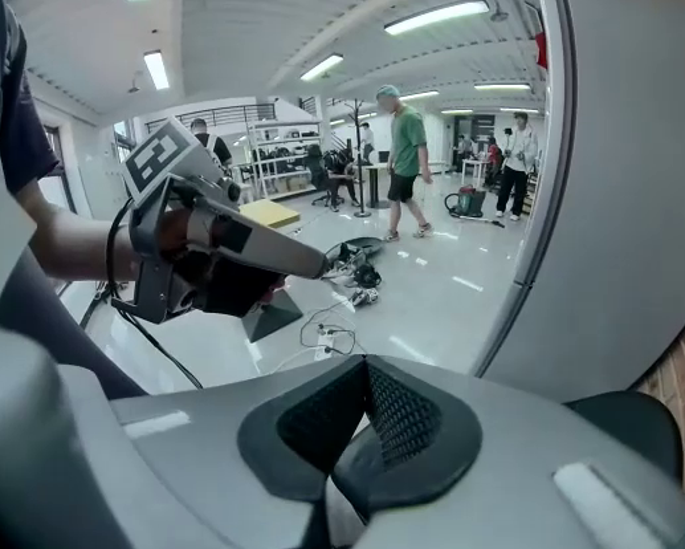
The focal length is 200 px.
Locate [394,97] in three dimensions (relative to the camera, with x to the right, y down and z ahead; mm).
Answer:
(411, -1524, 1303)

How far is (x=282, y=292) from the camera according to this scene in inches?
63.19

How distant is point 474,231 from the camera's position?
2.188 m

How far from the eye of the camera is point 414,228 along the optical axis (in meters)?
2.385

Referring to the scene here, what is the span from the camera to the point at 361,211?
9.872 ft

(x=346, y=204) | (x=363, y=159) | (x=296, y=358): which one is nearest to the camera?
(x=296, y=358)

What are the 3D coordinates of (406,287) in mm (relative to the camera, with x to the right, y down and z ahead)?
(495, 104, 1513)

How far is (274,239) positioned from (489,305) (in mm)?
1560

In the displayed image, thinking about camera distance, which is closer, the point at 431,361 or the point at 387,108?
the point at 431,361

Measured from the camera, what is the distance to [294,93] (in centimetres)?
322.6

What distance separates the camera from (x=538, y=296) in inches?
16.03

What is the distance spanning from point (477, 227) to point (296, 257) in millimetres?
2868

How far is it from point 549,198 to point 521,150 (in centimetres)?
287.6

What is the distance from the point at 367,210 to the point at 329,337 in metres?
2.444

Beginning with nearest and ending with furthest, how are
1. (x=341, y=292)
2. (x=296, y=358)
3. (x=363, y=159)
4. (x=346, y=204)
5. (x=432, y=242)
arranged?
(x=296, y=358), (x=341, y=292), (x=432, y=242), (x=363, y=159), (x=346, y=204)

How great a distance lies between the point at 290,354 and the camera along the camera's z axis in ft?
3.745

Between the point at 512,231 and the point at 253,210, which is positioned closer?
the point at 253,210

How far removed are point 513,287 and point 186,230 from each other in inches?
27.04

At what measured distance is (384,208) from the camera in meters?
3.138

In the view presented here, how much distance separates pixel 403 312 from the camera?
1.309 meters

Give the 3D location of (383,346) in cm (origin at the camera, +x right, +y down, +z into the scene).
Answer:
(23.1, 42.2, 111.8)

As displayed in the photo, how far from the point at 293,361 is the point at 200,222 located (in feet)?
3.667
